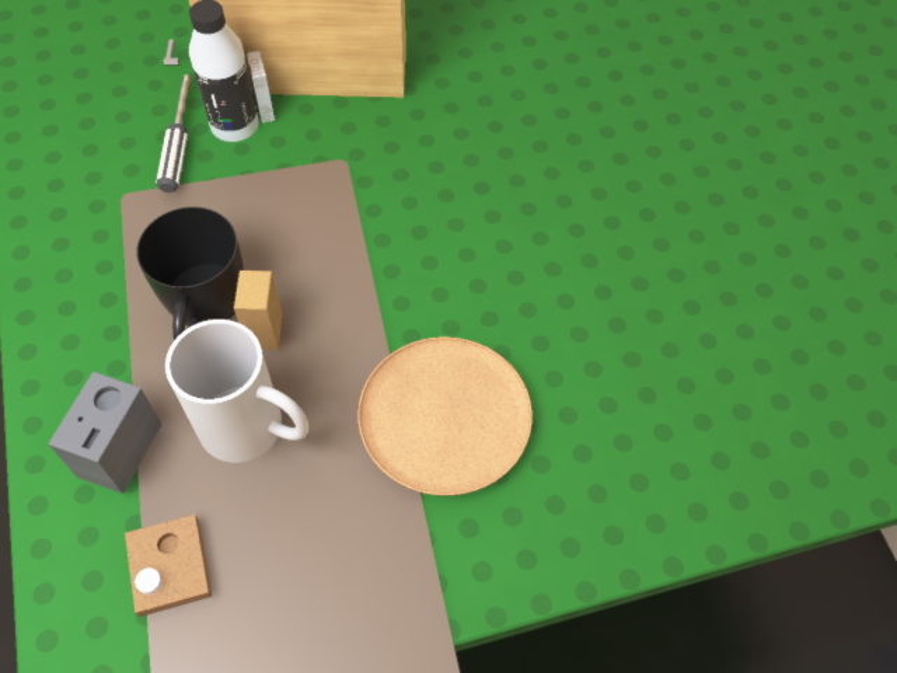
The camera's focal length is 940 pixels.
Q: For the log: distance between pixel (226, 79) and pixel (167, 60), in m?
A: 0.155
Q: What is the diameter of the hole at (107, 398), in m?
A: 0.021
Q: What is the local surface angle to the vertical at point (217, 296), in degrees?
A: 3
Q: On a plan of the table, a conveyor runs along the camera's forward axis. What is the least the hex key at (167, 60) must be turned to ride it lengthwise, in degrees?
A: 3
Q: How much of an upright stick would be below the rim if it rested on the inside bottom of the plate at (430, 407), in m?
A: 0.008
